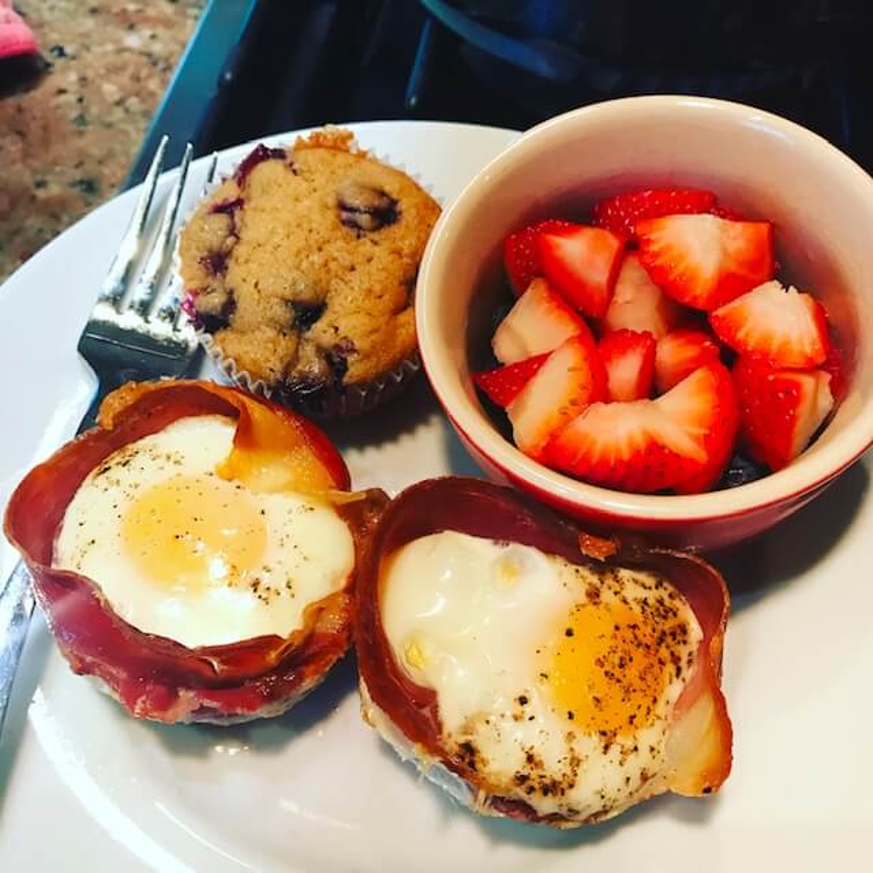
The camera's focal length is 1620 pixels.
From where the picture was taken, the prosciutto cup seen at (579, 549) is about 0.334 m away.
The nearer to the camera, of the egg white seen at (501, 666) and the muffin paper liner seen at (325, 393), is the egg white.
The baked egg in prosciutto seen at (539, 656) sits 0.324 m from the camera.
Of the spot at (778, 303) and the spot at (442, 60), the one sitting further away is the spot at (442, 60).
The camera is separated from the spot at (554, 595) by 0.331 m.
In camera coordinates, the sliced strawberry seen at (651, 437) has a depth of 0.326 m.
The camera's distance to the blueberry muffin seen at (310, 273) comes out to 0.378 m.
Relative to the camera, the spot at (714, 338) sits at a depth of 0.345 m.
